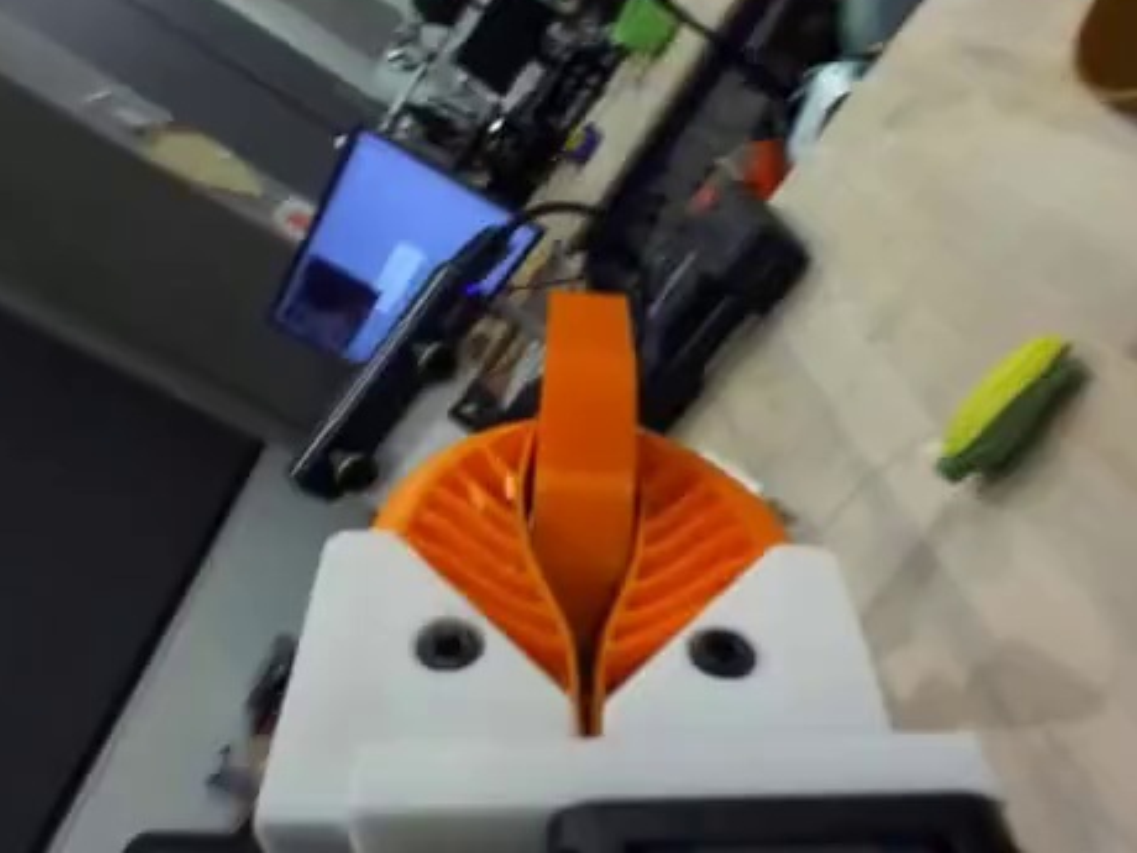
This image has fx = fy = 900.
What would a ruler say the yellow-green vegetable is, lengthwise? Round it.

9cm

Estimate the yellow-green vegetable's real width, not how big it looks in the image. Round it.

4cm

